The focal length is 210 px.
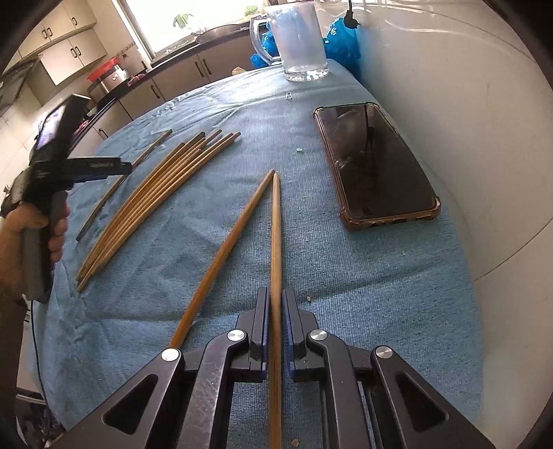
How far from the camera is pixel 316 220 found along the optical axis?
0.498 feet

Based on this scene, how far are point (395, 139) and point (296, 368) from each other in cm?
20.0

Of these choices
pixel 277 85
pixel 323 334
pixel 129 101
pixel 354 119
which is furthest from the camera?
pixel 129 101

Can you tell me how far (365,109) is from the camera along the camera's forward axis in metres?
0.190

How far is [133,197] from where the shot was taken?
222 mm

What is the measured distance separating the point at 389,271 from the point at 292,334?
3.17 inches

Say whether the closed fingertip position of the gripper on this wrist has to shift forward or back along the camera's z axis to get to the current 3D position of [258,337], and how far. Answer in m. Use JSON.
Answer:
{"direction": "back", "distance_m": 0.054}

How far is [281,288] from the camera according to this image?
0.128m

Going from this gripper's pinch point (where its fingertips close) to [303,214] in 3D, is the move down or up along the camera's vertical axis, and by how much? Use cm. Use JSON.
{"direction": "up", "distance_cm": 5.4}

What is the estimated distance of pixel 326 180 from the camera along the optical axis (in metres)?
0.168

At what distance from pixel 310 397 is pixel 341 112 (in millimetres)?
259

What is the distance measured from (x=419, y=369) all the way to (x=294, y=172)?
18.0 centimetres

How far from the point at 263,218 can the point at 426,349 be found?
14.9 centimetres

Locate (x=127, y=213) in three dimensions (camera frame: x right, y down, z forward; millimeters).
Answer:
(-177, -30, 214)

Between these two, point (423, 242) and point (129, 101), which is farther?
point (129, 101)

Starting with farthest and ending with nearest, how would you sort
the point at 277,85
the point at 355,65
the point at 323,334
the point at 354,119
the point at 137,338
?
the point at 355,65
the point at 277,85
the point at 354,119
the point at 137,338
the point at 323,334

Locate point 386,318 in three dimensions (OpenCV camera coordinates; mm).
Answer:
(68, 48, 106)

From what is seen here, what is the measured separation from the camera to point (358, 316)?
0.112 m

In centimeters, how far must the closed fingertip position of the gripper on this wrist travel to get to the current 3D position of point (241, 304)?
2.4

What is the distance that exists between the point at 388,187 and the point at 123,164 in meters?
0.300

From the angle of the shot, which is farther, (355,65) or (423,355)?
(355,65)

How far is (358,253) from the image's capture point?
0.132 m

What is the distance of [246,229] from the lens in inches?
6.40

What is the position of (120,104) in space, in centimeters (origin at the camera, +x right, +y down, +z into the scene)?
(-115.7, -102.0, 105.9)

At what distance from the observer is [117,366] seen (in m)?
0.126

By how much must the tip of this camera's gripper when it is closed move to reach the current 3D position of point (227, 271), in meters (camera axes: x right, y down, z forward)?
(-0.034, -0.013, 0.020)

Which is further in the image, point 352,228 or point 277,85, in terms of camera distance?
point 277,85
